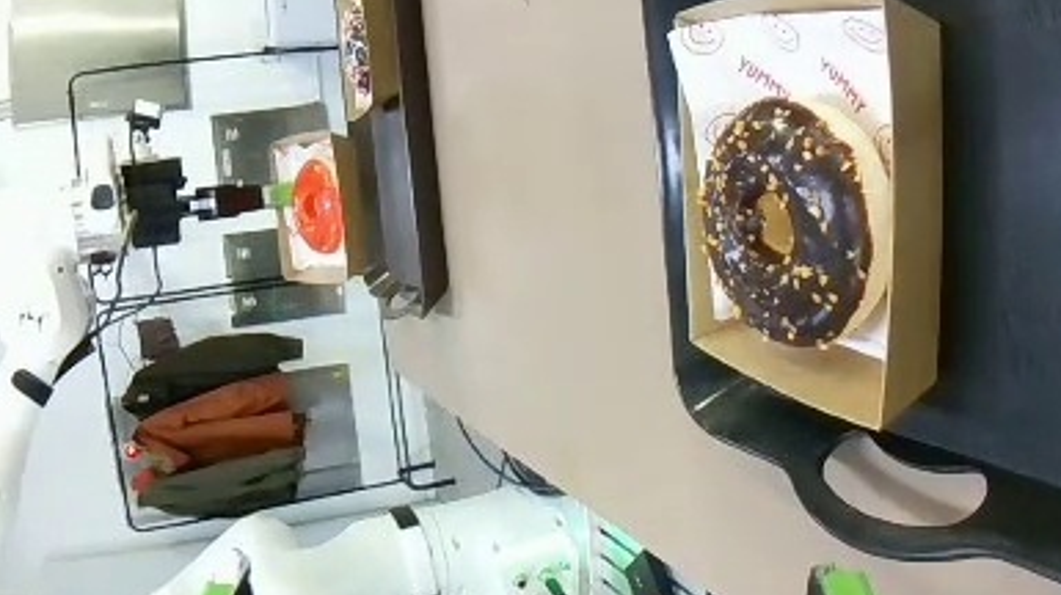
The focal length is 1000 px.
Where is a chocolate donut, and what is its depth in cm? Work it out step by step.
Location: (797, 207)
Edge pixels: (795, 103), (795, 345)
Size in the image = 345 − 103 = 242 px
True size ≈ 8.7 cm
Distance = focal length × true size ÷ size in the image = 1000 × 8.7 ÷ 242 = 36.0 cm
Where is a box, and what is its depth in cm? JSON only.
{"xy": [858, 387], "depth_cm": 33.1}
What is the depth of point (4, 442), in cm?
91.5
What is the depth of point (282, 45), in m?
4.322
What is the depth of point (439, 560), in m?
1.060
